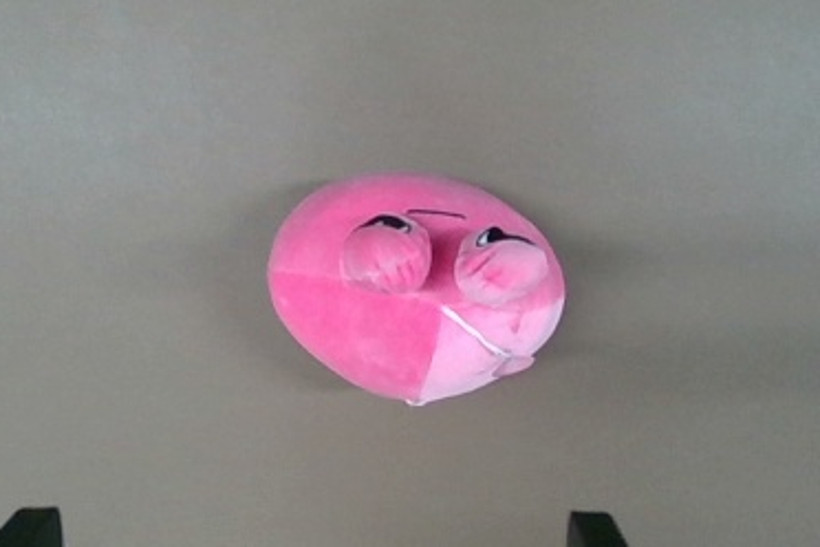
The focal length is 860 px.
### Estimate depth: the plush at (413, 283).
445 mm

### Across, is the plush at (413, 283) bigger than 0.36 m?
no

